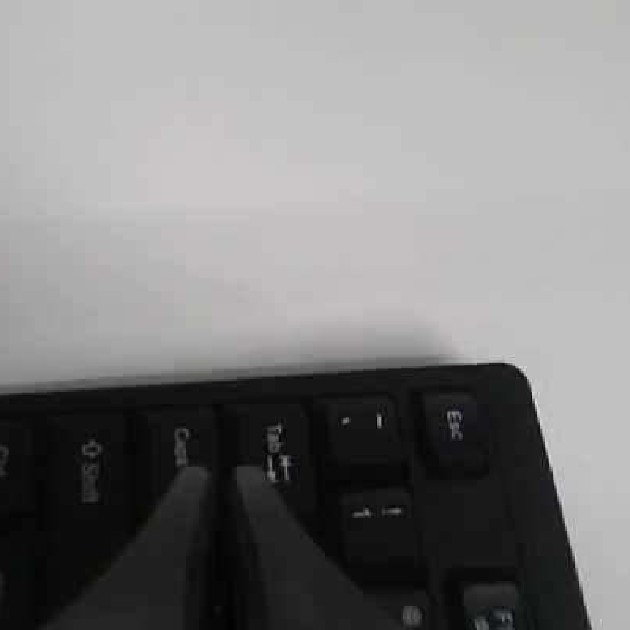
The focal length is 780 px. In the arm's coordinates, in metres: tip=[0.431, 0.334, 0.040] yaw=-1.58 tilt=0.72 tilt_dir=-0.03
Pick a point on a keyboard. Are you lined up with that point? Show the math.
Keyboard: pixel (412, 472)
Going straight down, the gripper lands at: (206, 587)
Gap right in the picture ≈ 0.042 m
Gap up in the picture ≈ 0.022 m
Picture right, in the arm's axes = (cos(yaw), sin(yaw)) = (cos(-1.58), sin(-1.58)) = (-0.009, -1.000)
Picture up, in the arm's axes = (-sin(yaw), cos(yaw)) = (1.000, -0.009)
Move = gap right * picture right + gap up * picture up = 0.042 * (-0.009, -1.000) + 0.022 * (1.000, -0.009) = (0.022, -0.042) m
New position = tip + move = (0.431, 0.334) + (0.022, -0.042) = (0.453, 0.292) m
Length of the move = sqrt(0.022^2 + (-0.042)^2) = 0.047 m
Lined up (within 0.02 m)? 0.047 >= 0.02, so no
